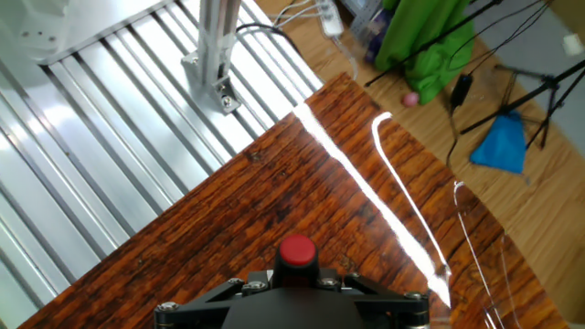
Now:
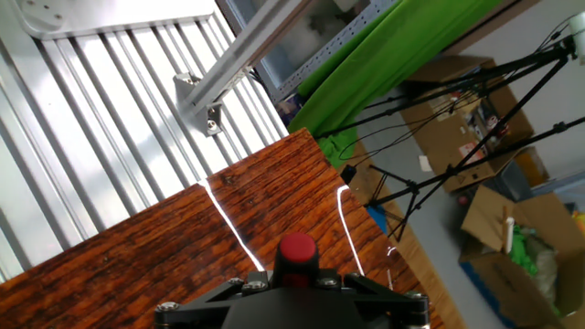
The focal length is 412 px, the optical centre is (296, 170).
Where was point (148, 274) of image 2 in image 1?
[183, 268]
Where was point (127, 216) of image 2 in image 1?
[155, 216]
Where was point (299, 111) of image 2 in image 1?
[388, 29]
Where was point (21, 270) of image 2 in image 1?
[68, 284]
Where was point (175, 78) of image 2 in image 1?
[183, 61]
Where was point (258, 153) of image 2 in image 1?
[286, 117]
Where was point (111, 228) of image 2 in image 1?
[141, 231]
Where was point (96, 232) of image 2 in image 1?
[128, 237]
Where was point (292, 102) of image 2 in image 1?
[379, 20]
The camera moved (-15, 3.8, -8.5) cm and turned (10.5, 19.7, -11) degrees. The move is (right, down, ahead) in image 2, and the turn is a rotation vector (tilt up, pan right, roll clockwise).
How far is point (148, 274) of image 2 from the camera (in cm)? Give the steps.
Same point in image 1: (183, 268)
Lens distortion: small
Without the rotation = (183, 268) rotated by (-10.5, -19.7, 11) degrees = (-39, 335)
Disparity in x = -39 - 148 = -187 px
Pixels from centre = -39 - 296 = -335 px
Depth = (focal length * move right - pixels from centre * move ahead) / disparity = (412 * (-15) - (-335) * (-8.5)) / (-187) = (-6180 - 2847.5) / (-187) = -9027.5 / (-187) = 48.3 cm
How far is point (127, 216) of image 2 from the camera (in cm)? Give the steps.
Same point in image 1: (155, 216)
Lens distortion: small
Without the rotation = (155, 216) rotated by (-10.5, -19.7, 11) degrees = (-59, 263)
Disparity in x = -59 - 127 = -186 px
Pixels from centre = -59 - 296 = -355 px
Depth = (focal length * move right - pixels from centre * move ahead) / disparity = (412 * (-15) - (-355) * (-8.5)) / (-186) = (-6180 - 3017.5) / (-186) = -9197.5 / (-186) = 49.4 cm
